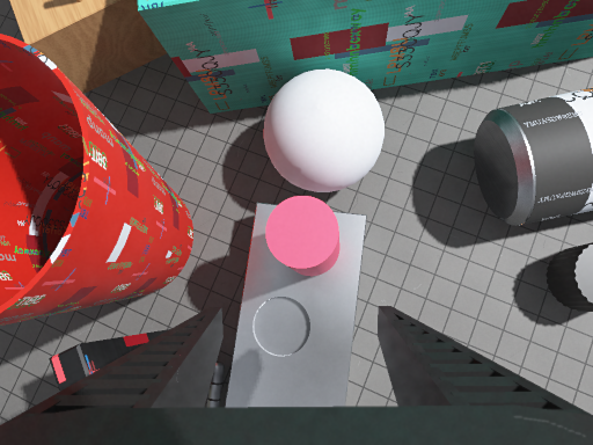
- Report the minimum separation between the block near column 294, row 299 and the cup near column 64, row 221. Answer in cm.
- 3 centimetres
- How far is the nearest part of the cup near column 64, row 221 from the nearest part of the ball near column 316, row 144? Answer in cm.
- 5 centimetres
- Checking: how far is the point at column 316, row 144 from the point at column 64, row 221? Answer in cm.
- 14 centimetres
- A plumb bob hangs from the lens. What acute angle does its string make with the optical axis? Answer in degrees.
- 12°
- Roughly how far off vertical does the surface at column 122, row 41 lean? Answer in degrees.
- 0°
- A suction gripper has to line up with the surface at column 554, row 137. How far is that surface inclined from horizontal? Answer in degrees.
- 4°
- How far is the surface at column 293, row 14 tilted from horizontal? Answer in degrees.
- 90°
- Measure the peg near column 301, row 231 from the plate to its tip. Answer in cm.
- 5 centimetres
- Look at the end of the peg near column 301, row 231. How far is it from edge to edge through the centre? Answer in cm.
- 3 centimetres
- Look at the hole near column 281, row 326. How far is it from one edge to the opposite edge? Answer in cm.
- 3 centimetres
